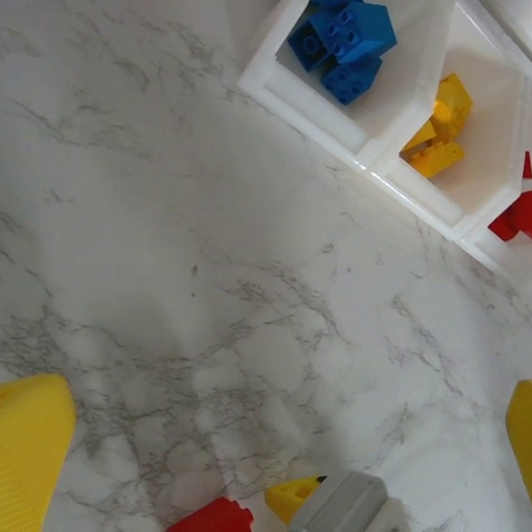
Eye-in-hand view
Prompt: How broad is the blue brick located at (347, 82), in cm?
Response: 2.7 cm

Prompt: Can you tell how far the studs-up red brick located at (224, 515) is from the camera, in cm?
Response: 25.2 cm

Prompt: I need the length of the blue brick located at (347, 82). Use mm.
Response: 49 mm

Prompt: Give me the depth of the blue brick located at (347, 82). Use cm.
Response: 36.4 cm

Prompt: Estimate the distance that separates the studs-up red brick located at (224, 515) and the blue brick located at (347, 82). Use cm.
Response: 33.2 cm

